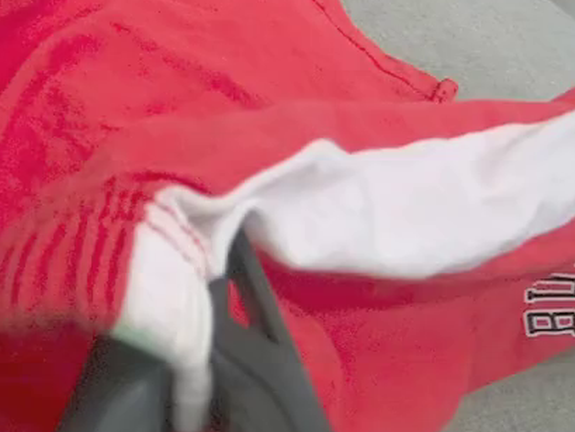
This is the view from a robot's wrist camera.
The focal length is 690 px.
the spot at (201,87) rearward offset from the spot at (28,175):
8 cm
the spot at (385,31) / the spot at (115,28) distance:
20 cm
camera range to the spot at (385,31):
40 cm
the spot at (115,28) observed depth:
25 cm
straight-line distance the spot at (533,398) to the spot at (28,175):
22 cm
